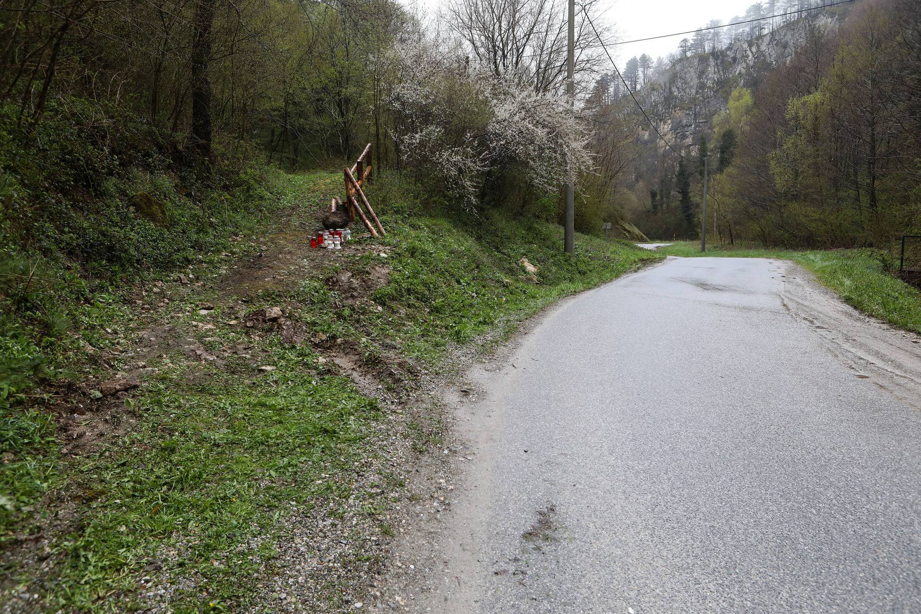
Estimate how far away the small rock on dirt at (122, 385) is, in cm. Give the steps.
Endpoints: (99, 390), (138, 381)
Actual size ~ 31.9 cm
Size in pixels = sqrt((138 - 99)**2 + (390 - 381)**2) = 40 px
Focal length ~ 490 px
Distance = focal length * actual size / size in pixels = 490 * 31.9 / 40 = 390.8 cm
